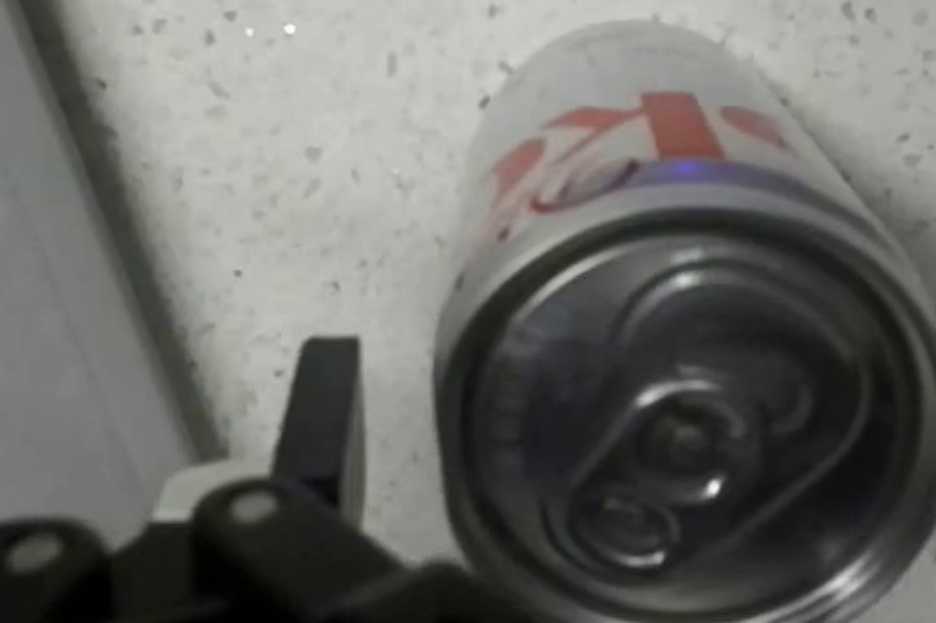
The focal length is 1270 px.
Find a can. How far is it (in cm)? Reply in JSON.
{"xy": [692, 365], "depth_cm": 13.6}
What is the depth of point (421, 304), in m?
0.241
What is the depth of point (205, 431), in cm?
25.4
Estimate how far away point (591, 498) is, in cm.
14.1
